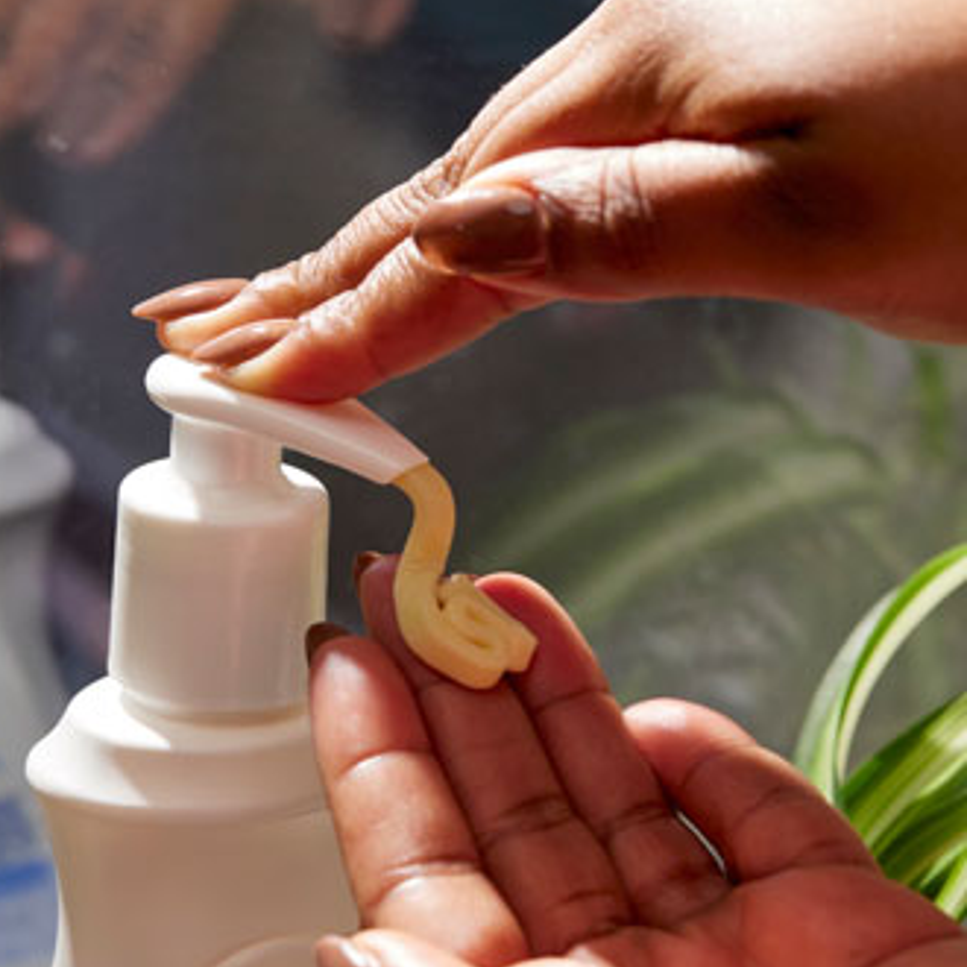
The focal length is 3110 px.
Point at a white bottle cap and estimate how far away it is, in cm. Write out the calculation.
Location: (230, 546)
Edge pixels: (174, 716), (279, 402)
Size in the image = √((279 - 174)² + (716 - 402)²) = 331 px
Physical size ≈ 5.1 cm
Distance from the camera = focal length · physical size / size in the image = 3110 · 5.1 / 331 = 47.9 cm
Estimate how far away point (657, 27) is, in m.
0.482
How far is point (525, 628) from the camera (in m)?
0.487
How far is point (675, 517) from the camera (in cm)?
62.5
